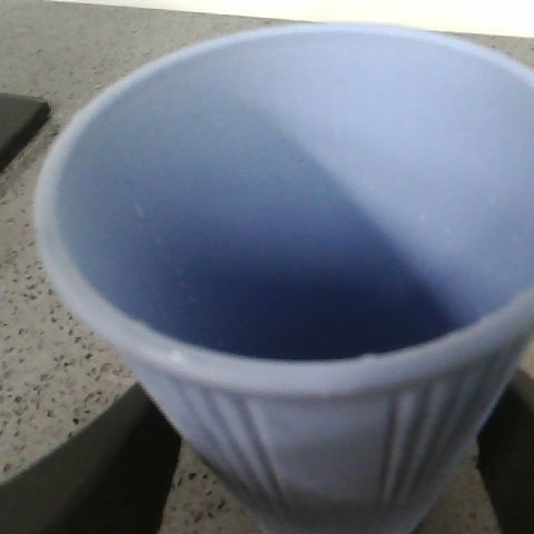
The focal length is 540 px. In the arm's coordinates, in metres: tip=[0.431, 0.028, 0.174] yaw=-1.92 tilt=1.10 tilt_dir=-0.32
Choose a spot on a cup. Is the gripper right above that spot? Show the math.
Cup: at (320, 227)
Spot straight below the gripper: (350, 488)
Error right in the image ~ -0.001 m
Error up in the image ~ 0.041 m
Image right, in the arm's axes = (cos(yaw), sin(yaw)) = (cos(-1.92), sin(-1.92)) = (-0.342, -0.940)
Image up, in the arm's axes = (-sin(yaw), cos(yaw)) = (0.940, -0.342)
Move = error right * image right + error up * image up = -0.001 * (-0.342, -0.940) + 0.041 * (0.940, -0.342) = (0.039, -0.013) m
Goal = tip + move = (0.431, 0.028) + (0.039, -0.013) = (0.470, 0.015) m
Length of the move = sqrt(0.039**2 + (-0.013)**2) = 0.041 m
Lined up (within 0.02 m)? 0.041 >= 0.02, so no
